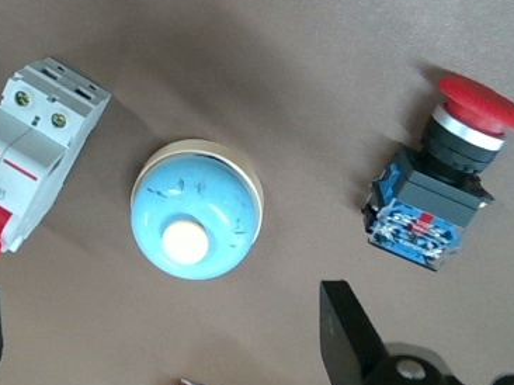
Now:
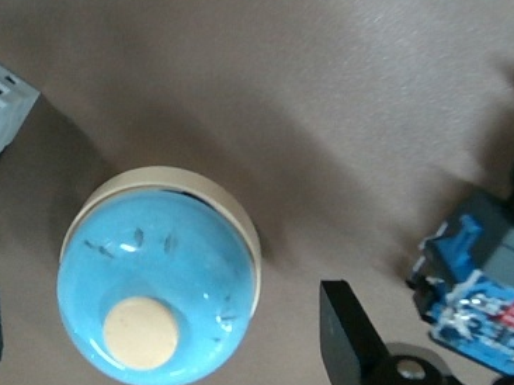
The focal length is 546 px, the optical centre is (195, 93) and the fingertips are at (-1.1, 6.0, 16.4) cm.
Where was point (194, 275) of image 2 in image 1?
[217, 207]
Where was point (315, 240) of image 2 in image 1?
[298, 184]
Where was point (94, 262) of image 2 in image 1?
[154, 200]
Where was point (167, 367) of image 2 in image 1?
[202, 263]
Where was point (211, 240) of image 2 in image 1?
[228, 186]
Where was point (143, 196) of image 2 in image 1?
[183, 159]
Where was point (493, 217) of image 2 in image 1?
[406, 164]
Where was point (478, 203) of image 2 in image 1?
[401, 156]
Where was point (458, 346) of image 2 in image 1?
[386, 246]
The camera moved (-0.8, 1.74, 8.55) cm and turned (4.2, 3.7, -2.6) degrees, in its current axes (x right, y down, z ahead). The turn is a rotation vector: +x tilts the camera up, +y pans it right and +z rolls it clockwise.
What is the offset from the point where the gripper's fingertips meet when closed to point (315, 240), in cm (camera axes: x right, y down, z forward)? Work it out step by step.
Match in image 1: (298, 184)
Lens distortion: small
With the camera's turn undone = (298, 184) rotated by (-4.2, -3.7, 2.6) degrees = (258, 228)
Shift in x = 258 − 315 = -57 px
Pixels from centre = 258 − 195 = 63 px
Depth = (focal length × move right − pixels from centre × move ahead) ÷ shift = (546 × (-0.8) − 63 × 8.55) ÷ (-57) = (-436.8 − 538.65) ÷ (-57) = -975.45 ÷ (-57) = 17.1 cm
Right of the camera = (x − centre x) × depth ÷ focal length = (315 − 195) × 17.1 ÷ 546 = 3.8 cm
Down from the camera = (y − centre y) × depth ÷ focal length = (240 − 93) × 17.1 ÷ 546 = 4.6 cm
From the fingertips = (right, down, depth) − fingertips = (3.8, 4.6, 17.1) − (-1.1, 6.0, 16.4) = (4.9, -1.4, 0.7) cm
Would the fingertips close on that exact spot? maybe
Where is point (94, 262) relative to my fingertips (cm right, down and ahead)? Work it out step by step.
Match in image 1: (154, 200)
Lens distortion: small
With the camera's turn undone = (154, 200) rotated by (-4.2, -3.7, 2.6) degrees = (111, 240)
Shift in y = 240 − 262 = -22 px
Pixels from centre = 240 − 93 = 147 px
Depth = (focal length × move down − pixels from centre × move ahead) ÷ shift = (546 × 1.74 − 147 × 8.55) ÷ (-22) = (950.04 − 1256.85) ÷ (-22) = -306.81 ÷ (-22) = 13.9 cm
Right of the camera = (x − centre x) × depth ÷ focal length = (94 − 195) × 13.9 ÷ 546 = -2.6 cm
Down from the camera = (y − centre y) × depth ÷ focal length = (262 − 93) × 13.9 ÷ 546 = 4.3 cm
From the fingertips = (right, down, depth) − fingertips = (-2.6, 4.3, 13.9) − (-1.1, 6.0, 16.4) = (-1.5, -1.7, -2.5) cm
Would the fingertips close on that exact spot? no
